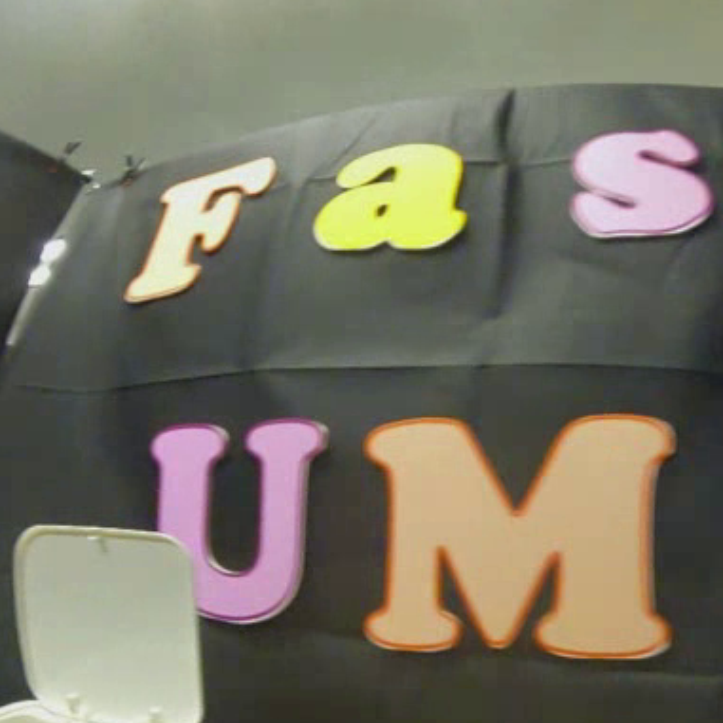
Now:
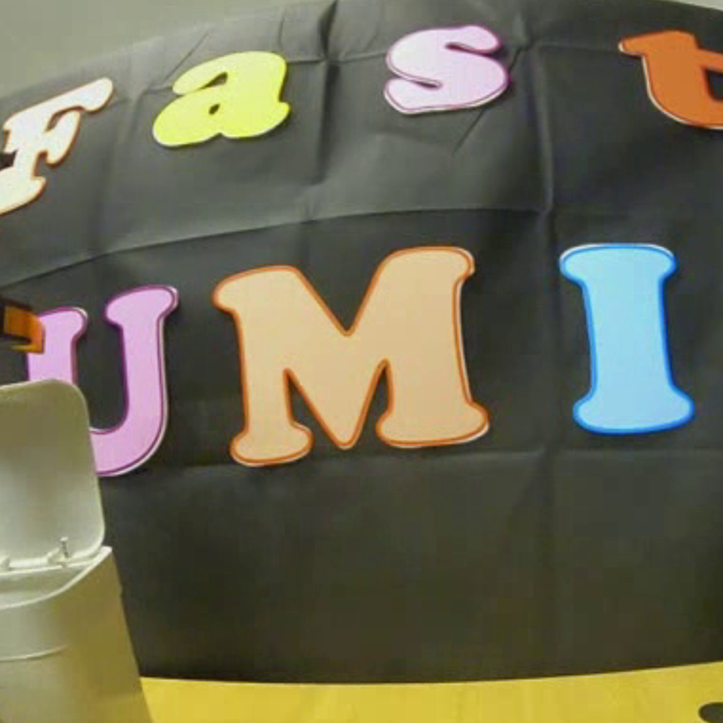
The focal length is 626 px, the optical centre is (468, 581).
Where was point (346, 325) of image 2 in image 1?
[516, 502]
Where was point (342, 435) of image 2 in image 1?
[496, 633]
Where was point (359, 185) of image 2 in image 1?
[542, 325]
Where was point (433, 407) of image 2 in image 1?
[606, 614]
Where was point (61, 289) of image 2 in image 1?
[204, 401]
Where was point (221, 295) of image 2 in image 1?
[375, 443]
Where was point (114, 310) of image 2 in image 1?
[256, 439]
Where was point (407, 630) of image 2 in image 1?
out of view
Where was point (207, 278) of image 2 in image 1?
[363, 420]
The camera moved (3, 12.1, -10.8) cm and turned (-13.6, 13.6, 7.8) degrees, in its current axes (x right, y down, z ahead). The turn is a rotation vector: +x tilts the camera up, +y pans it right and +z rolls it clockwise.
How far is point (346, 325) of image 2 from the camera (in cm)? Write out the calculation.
Match in image 1: (516, 502)
Lens distortion: too large to triangulate
Depth: about 73.9 cm
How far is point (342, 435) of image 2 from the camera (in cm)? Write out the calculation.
Match in image 1: (496, 633)
Lens distortion: too large to triangulate
Depth: about 78.4 cm
